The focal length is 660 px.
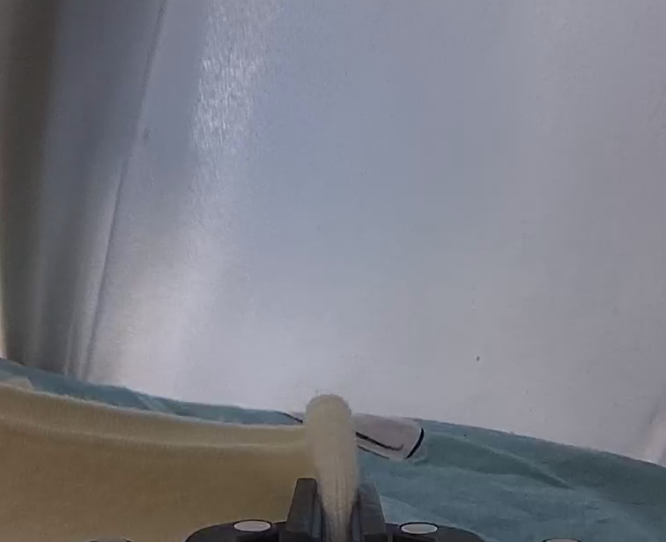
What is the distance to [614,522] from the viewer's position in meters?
0.264

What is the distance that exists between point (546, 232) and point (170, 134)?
0.186m

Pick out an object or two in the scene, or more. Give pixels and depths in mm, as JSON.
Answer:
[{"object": "teal cloth", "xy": [632, 522], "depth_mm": 266}]

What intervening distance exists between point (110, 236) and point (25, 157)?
6.2 centimetres

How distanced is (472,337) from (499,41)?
15.3 centimetres

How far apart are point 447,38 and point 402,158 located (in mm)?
60

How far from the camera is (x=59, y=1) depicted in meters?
0.270

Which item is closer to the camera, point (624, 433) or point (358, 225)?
point (358, 225)

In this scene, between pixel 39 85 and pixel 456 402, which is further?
pixel 456 402

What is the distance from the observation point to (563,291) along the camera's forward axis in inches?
12.68

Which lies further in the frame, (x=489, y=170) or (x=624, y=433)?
(x=624, y=433)

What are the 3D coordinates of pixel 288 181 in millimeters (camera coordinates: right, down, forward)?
(-21, -43, 311)

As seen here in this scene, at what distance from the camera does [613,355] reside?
335 mm

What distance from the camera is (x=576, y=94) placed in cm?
27.5

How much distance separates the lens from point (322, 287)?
33.6cm

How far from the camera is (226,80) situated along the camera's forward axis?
289mm

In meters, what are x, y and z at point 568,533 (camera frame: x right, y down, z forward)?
(0.102, 0.111, 0.254)

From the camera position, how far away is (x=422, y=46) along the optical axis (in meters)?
0.274
